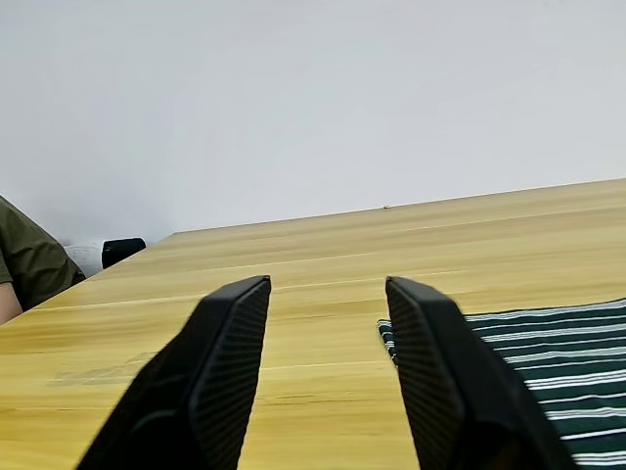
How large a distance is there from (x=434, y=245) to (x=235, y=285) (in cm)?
53.9

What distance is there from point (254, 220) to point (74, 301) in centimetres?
46.2

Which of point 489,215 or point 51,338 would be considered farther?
point 489,215

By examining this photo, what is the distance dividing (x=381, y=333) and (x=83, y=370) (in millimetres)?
357

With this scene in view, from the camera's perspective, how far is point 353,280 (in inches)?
18.62

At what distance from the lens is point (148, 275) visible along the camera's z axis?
0.603 meters

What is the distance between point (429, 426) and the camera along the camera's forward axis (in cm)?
6.4

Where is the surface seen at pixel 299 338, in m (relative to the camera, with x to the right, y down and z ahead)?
(-0.020, 0.100, 0.353)

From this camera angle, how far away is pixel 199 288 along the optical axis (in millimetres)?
518

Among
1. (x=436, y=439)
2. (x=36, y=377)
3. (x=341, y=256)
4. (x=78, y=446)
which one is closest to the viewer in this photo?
(x=436, y=439)

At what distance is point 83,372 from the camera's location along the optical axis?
1.147 ft

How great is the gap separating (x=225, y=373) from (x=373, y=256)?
0.501 m

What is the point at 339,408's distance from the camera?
0.258 metres

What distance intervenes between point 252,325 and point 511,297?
1.305 feet

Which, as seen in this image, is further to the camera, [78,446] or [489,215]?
[489,215]

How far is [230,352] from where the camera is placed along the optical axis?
66 millimetres

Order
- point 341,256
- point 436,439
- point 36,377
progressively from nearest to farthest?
point 436,439 → point 36,377 → point 341,256

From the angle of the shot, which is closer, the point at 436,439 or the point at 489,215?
the point at 436,439

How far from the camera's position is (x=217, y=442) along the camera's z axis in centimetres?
6.0

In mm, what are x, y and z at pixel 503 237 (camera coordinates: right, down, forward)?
(348, -32, 553)

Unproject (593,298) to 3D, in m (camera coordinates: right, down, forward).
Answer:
(0.329, 0.052, 0.350)

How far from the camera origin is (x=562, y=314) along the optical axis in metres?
0.324

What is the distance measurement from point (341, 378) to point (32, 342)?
0.462 metres
